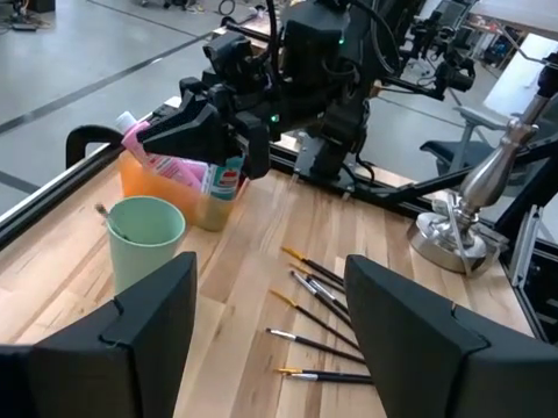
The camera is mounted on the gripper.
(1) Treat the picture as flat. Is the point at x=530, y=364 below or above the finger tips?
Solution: In the picture, the point at x=530, y=364 is below the finger tips.
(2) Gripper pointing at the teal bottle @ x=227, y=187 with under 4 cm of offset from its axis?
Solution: no
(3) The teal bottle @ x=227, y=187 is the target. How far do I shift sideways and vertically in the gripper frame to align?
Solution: Move the gripper 3 cm left and 9 cm down.
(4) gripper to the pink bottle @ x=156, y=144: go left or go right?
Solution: The answer is left.
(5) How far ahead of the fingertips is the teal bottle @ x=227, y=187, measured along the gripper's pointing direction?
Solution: 41 cm along the approach axis.
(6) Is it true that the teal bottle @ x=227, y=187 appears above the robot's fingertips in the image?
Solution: Yes.
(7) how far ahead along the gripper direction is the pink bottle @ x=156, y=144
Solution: Around 27 cm to go.
